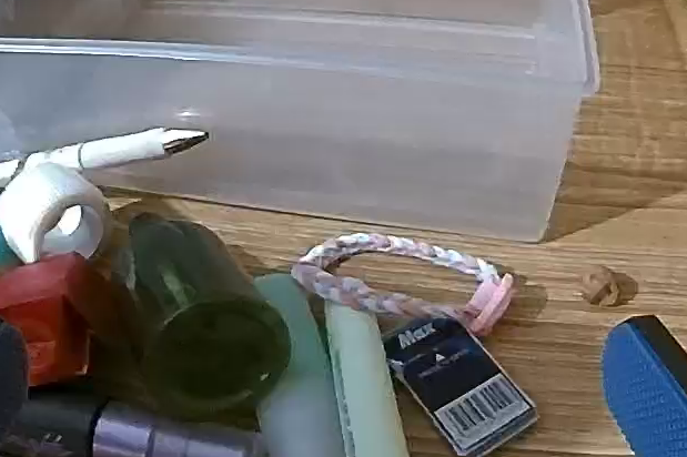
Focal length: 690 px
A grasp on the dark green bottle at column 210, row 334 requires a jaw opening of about 33mm.
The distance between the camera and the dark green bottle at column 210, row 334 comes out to 174mm.
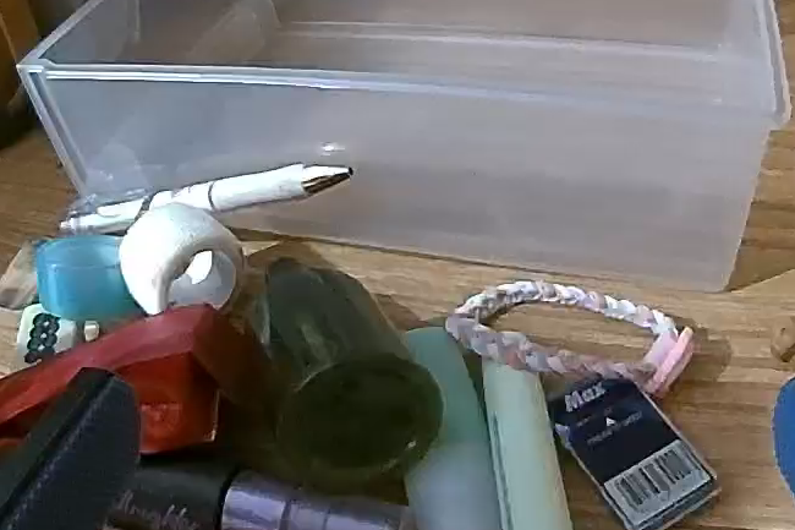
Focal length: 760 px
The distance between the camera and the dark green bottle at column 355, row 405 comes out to 173mm.
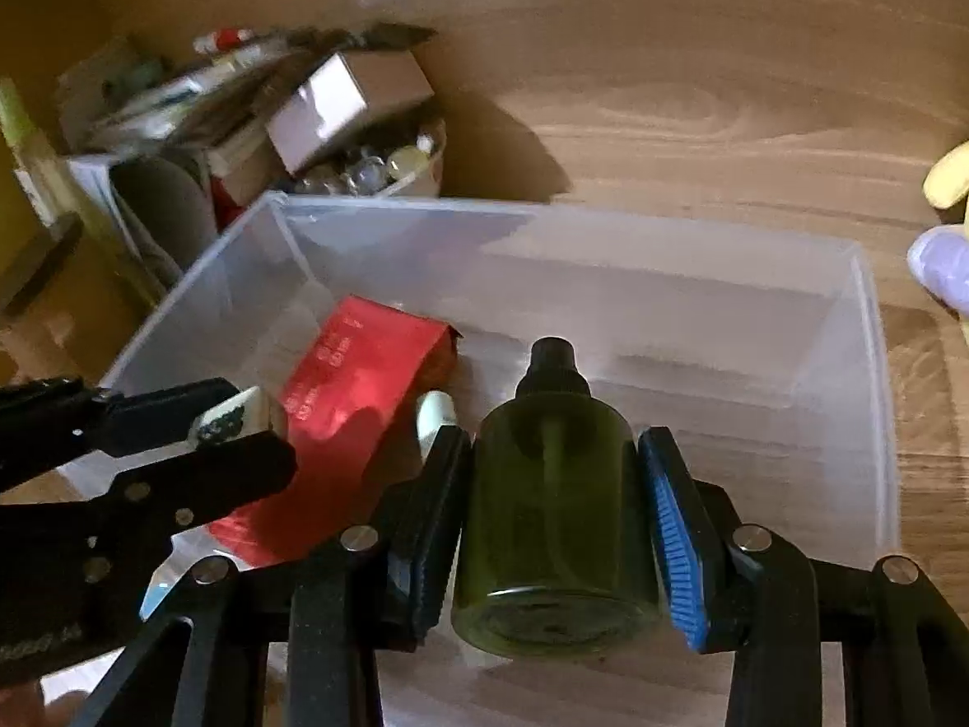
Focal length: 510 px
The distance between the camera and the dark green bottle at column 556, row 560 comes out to 81mm.
